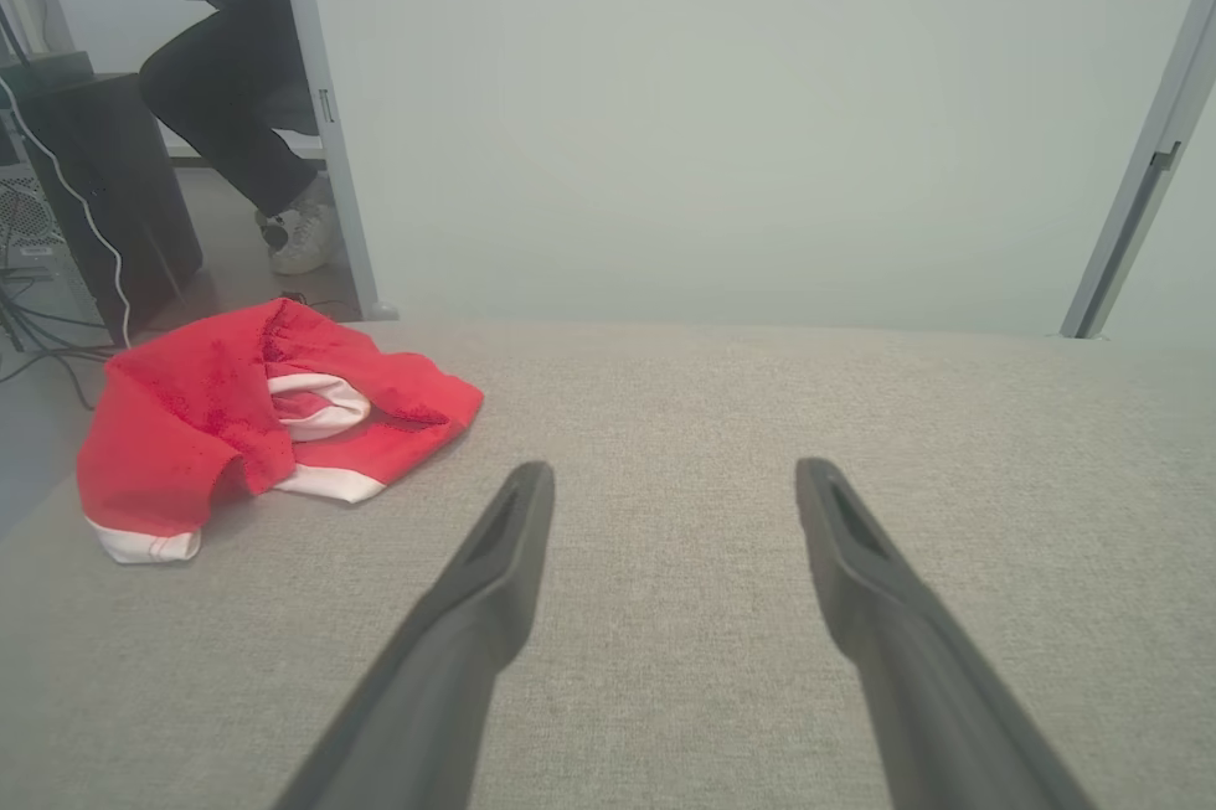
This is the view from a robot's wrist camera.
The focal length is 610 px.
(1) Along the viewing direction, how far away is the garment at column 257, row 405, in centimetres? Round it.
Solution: around 32 cm
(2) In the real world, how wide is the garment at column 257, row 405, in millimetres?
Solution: around 104 mm
